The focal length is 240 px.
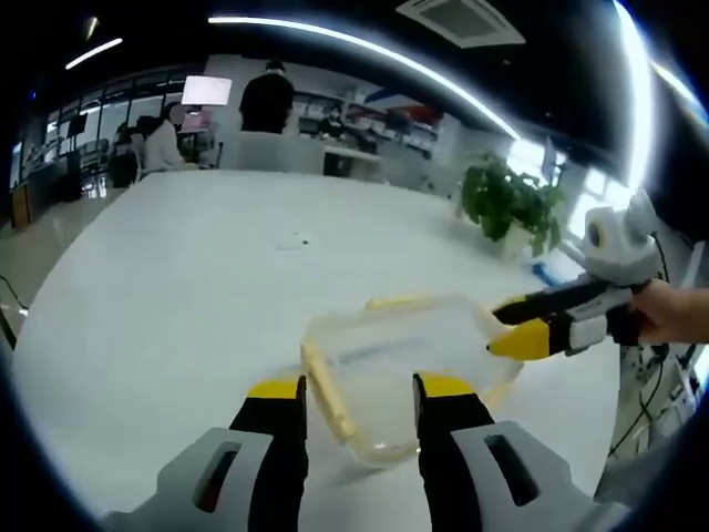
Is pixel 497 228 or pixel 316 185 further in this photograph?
pixel 316 185

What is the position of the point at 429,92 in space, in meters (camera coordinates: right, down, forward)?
(1.166, -3.006, 3.079)

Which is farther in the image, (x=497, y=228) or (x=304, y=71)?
(x=304, y=71)

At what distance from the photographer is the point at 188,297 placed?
218mm

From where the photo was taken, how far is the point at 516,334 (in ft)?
0.47

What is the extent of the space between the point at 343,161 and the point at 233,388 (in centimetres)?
300.0

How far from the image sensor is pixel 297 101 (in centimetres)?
274.5

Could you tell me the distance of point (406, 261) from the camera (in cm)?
43.3

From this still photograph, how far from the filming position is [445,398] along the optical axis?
7.6 cm

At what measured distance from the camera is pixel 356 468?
0.409ft

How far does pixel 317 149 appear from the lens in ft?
2.79

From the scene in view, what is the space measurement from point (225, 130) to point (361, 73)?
7.312ft

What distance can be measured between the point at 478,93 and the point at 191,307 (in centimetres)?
435.9

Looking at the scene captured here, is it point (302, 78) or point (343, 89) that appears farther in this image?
point (343, 89)

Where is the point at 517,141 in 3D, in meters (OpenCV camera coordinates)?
(2.976, -2.407, 3.244)

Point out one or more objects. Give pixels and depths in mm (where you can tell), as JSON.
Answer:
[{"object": "stiff yellow latches", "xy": [330, 390]}, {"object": "white desk", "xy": [188, 288], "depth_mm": 229}, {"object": "clear container", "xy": [404, 366]}]

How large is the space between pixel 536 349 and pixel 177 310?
33.6 cm

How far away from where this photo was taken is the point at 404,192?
43.02 inches
